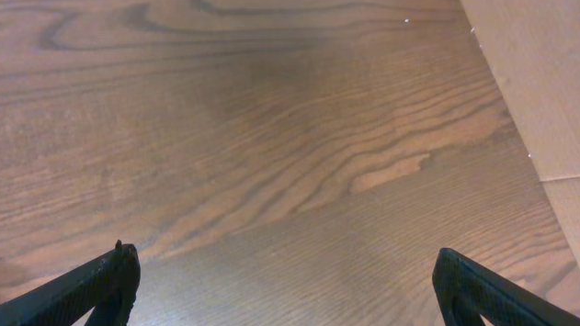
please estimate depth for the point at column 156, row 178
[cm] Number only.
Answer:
31.3
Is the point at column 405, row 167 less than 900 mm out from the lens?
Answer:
Yes.
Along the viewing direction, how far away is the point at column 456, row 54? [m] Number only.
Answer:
0.440
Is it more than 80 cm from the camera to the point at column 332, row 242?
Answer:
No.
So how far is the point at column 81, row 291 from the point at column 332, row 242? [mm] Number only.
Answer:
294
